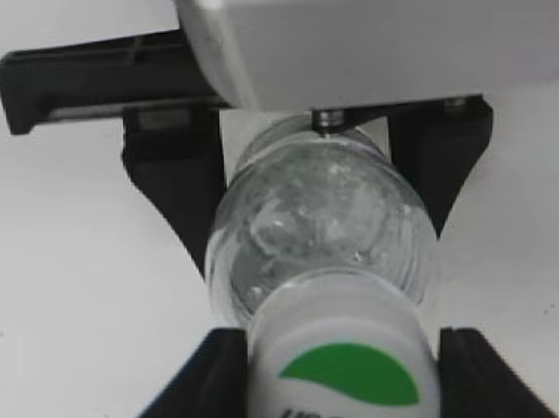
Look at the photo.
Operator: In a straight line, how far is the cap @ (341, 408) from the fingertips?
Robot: 1.1 cm
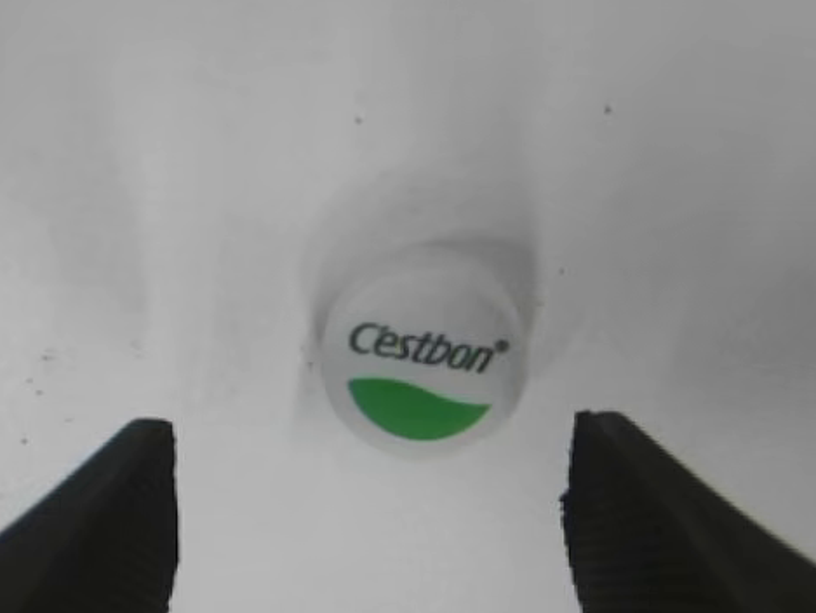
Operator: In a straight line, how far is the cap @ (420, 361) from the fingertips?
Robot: 1.9 cm
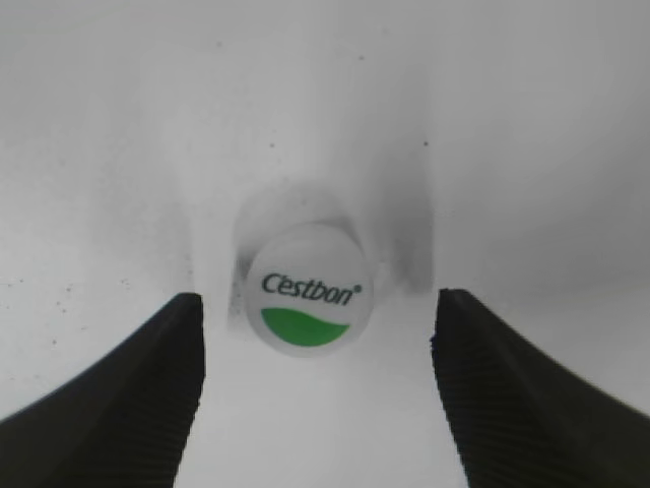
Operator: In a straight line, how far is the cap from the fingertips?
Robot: 1.7 cm
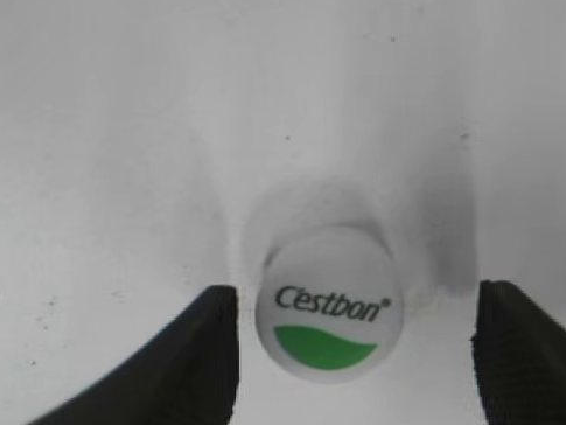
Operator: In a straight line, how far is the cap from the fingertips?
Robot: 1.5 cm
